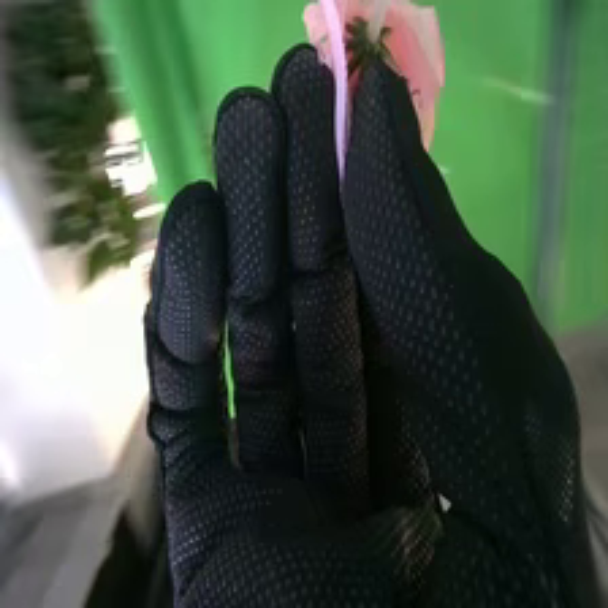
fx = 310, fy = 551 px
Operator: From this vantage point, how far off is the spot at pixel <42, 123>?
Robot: 223 centimetres
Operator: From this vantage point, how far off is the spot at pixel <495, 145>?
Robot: 117 centimetres
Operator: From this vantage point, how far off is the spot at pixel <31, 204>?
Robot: 223 centimetres
